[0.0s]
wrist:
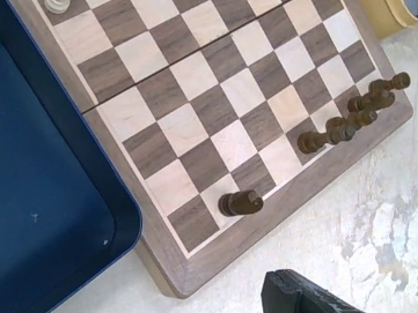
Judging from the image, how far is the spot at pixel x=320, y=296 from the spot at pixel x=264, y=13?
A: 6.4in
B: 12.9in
B: 12.9in
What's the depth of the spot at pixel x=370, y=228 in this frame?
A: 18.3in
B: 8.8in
A: 18.3in
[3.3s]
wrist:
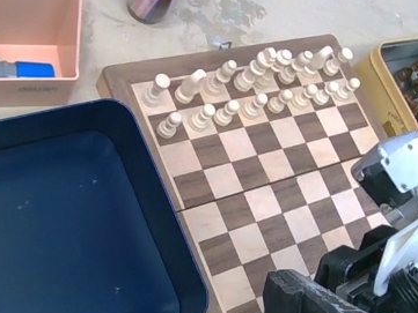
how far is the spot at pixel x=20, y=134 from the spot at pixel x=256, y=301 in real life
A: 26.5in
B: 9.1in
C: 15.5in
B: 9.1in
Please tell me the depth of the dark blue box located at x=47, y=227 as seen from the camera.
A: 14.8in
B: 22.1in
A: 14.8in
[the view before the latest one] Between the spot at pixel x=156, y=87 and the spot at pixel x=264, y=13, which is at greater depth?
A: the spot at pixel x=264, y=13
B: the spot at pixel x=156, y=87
A: the spot at pixel x=264, y=13
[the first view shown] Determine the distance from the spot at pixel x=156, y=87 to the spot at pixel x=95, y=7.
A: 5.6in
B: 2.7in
B: 2.7in
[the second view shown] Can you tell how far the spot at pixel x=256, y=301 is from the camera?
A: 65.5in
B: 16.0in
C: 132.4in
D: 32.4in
B: 16.0in
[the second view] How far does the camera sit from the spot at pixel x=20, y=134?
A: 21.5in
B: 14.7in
B: 14.7in
